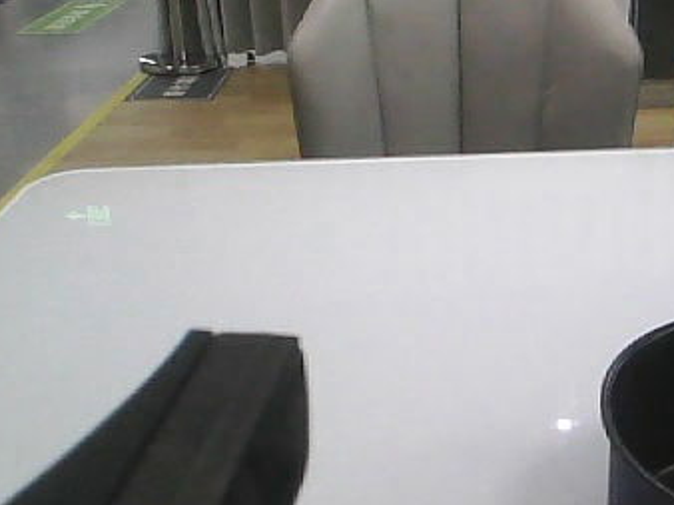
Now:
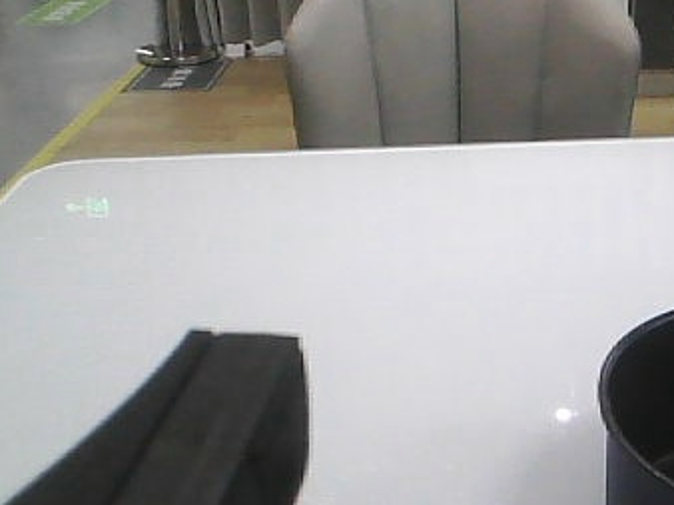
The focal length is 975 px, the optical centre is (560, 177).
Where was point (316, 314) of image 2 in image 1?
[317, 321]
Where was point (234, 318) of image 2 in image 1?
[234, 321]
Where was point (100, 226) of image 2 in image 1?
[103, 235]
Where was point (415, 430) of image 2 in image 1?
[417, 440]
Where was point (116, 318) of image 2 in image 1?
[118, 327]
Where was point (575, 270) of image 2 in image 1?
[577, 280]
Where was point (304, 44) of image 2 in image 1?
[306, 54]
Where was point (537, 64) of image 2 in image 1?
[539, 75]
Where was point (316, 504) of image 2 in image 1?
out of view
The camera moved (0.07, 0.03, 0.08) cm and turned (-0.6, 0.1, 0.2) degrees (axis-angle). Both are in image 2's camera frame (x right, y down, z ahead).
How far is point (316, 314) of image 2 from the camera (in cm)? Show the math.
Match in image 1: (317, 321)
Lens distortion: small
Corrected for the turn = (317, 321) rotated by (0.6, -0.1, -0.2) degrees = (316, 311)
Parallax in y = 311 - 314 = -3 px, too small to triangulate
Depth by eye: about 65.6 cm
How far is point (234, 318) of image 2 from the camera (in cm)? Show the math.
Match in image 1: (234, 321)
Lens distortion: small
Corrected for the turn = (234, 321) rotated by (0.6, -0.1, -0.2) degrees = (233, 312)
Parallax in y = 312 - 318 = -6 px, too small to triangulate
Depth by eye: about 64.9 cm
